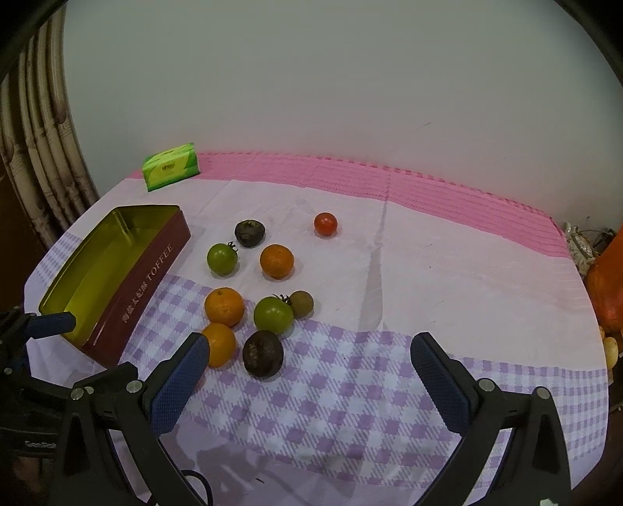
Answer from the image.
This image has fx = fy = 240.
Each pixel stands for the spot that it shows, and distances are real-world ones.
1. Based on this photo, what's the distance between pixel [209, 260] and pixel [310, 443]?
Straight line: 0.216 metres.
2. What is the depth value of pixel [234, 153]?
0.558 metres or so.
3. Tell me: pixel [310, 443] or pixel [260, 123], which is nearer the camera?
Pixel [310, 443] is closest.
4. How far is pixel [234, 153] from pixel [507, 356]?
roughly 0.686 metres
5. What depth would a depth sensor at the camera report for pixel [209, 260]?
Its depth is about 0.260 metres.
6. Let me check the distance from pixel [260, 123] to pixel [159, 124].
roughly 0.364 metres
7. pixel [443, 438] further than 0.08 metres from cam
yes
8. So how far away from us is pixel [507, 356] in this picture?
I'd estimate 0.187 metres.
